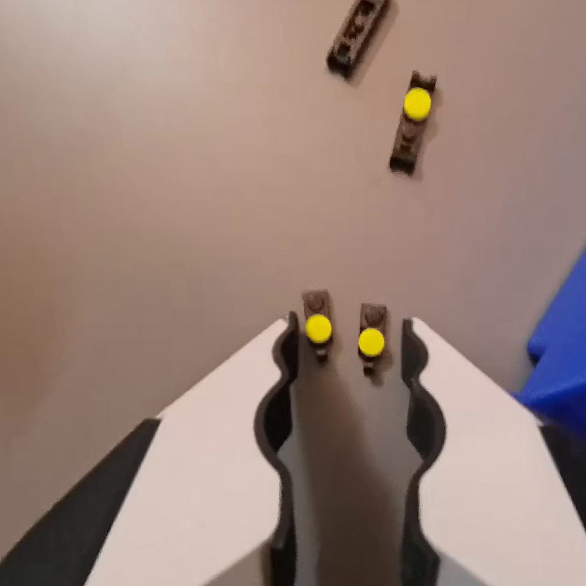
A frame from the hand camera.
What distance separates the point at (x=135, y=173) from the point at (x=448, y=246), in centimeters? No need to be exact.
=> My estimate is 10cm.
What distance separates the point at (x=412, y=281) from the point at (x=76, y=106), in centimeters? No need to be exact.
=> My estimate is 12cm.
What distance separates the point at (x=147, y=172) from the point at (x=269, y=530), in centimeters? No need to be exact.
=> My estimate is 13cm.
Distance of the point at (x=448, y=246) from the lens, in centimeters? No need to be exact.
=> Around 16cm.
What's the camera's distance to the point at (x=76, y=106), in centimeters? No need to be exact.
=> 17cm.
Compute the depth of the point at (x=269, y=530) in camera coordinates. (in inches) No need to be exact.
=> The depth is 3in.
